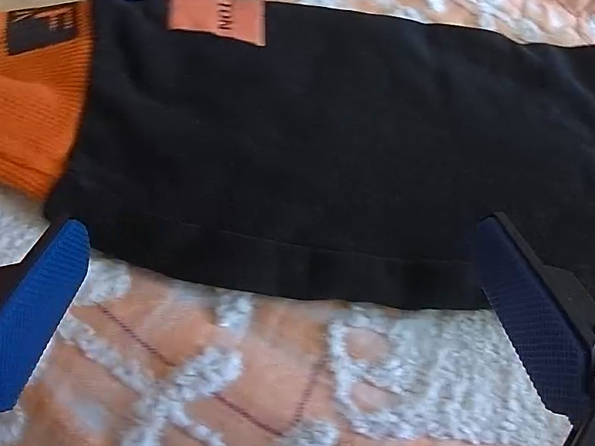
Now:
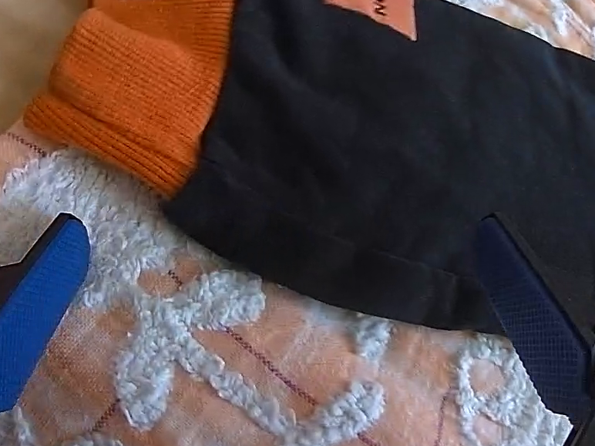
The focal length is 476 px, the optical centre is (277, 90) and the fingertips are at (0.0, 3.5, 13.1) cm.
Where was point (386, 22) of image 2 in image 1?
[231, 35]
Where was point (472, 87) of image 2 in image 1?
[320, 76]
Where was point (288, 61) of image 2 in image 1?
[137, 83]
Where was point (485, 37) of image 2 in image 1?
[338, 29]
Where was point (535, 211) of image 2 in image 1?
[396, 181]
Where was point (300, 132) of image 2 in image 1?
[147, 139]
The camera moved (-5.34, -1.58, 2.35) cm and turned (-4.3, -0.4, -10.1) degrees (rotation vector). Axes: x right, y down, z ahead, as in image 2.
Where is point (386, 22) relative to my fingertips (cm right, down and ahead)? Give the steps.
Match in image 1: (231, 35)
Lens distortion: small
Corrected for the turn = (231, 35) rotated by (4.3, 0.4, 10.1) degrees = (247, -8)
Parallax in x = 247 - 386 = -139 px
Pixels from centre = 247 - 277 = -30 px
Depth = (focal length * move right - pixels from centre * move ahead) / parallax = (476 * (-5.34) - (-30) * 2.35) / (-139) = (-2541.84 - (-70.5)) / (-139) = -2471.34 / (-139) = 17.8 cm
Right of the camera = (x - centre x) * depth / focal length = (386 - 277) * 17.8 / 476 = 4.1 cm
Down from the camera = (y - centre y) * depth / focal length = (22 - 90) * 17.8 / 476 = -2.5 cm
From the fingertips = (right, down, depth) - fingertips = (4.1, -2.5, 17.8) - (0.0, 3.5, 13.1) = (4.1, -6.0, 4.7) cm
Would closing now pinch that exact spot? no
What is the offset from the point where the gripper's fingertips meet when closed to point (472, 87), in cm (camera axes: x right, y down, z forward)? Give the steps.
Match in image 1: (320, 76)
Lens distortion: too large to triangulate
Depth: about 17.1 cm
Right of the camera: about 7.4 cm
Down from the camera: about -0.1 cm
From the fingertips = (right, down, depth) - fingertips = (7.4, -0.1, 17.1) - (0.0, 3.5, 13.1) = (7.4, -3.6, 4.0) cm
Would closing now pinch that exact spot? no
